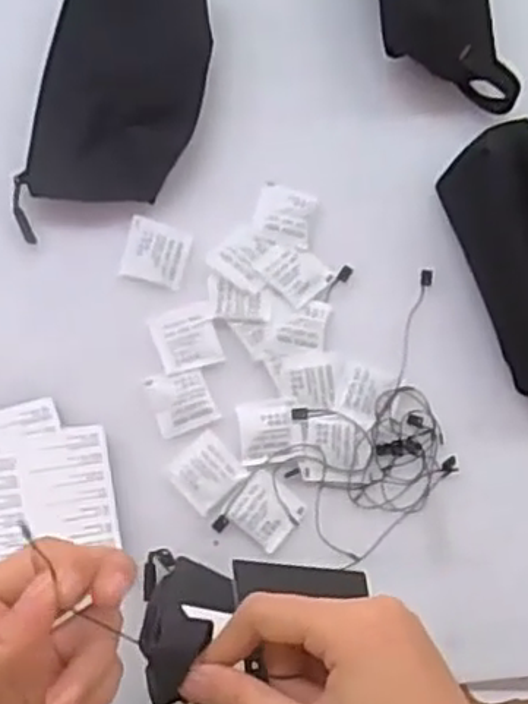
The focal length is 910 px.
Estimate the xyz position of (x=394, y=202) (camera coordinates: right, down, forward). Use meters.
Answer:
(0.089, -0.099, 0.636)

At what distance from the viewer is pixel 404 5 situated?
61.4cm

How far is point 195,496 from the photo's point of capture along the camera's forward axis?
1.872 feet

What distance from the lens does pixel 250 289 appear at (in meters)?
0.605

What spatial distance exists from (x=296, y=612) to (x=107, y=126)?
38.4 centimetres

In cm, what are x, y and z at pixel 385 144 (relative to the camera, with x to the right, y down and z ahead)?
(8.4, -13.8, 64.6)

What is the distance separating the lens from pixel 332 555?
0.567 metres

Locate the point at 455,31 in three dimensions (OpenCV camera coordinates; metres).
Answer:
(0.126, -0.205, 0.628)

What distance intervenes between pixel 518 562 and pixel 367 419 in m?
0.138

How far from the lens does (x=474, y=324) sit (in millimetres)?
609

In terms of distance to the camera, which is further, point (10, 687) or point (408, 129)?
point (408, 129)

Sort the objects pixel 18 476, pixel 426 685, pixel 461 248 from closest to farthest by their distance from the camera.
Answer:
pixel 426 685 < pixel 18 476 < pixel 461 248

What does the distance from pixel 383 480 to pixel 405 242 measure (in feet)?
0.538

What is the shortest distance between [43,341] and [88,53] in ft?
0.597

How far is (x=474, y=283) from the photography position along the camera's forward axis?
61.5 centimetres

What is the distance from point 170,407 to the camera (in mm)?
585

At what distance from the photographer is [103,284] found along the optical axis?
607 millimetres

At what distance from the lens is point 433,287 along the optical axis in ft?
2.031

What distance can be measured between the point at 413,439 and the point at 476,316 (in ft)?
0.305

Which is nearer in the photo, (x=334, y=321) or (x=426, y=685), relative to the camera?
(x=426, y=685)

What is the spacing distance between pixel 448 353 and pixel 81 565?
0.360m

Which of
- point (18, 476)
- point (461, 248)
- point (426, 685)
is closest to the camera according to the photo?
point (426, 685)

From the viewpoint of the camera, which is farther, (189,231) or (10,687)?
(189,231)
